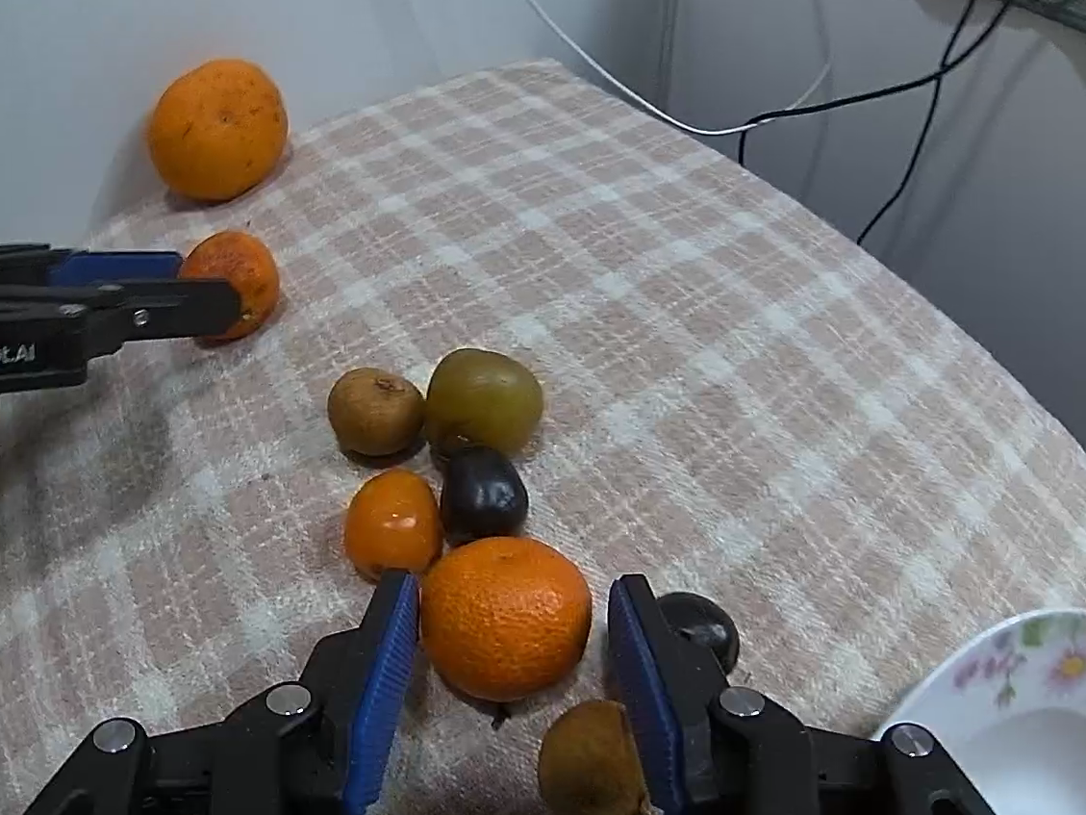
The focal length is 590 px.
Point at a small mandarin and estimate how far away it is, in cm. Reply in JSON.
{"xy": [393, 524], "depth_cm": 13.8}
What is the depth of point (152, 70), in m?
0.220
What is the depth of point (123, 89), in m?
0.217
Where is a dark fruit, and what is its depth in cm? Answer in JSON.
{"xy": [482, 494], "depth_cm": 14.0}
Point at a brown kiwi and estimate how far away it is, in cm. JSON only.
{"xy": [375, 410], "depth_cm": 15.8}
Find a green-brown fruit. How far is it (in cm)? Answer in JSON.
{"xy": [485, 399], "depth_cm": 15.1}
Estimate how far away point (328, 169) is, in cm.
26.3
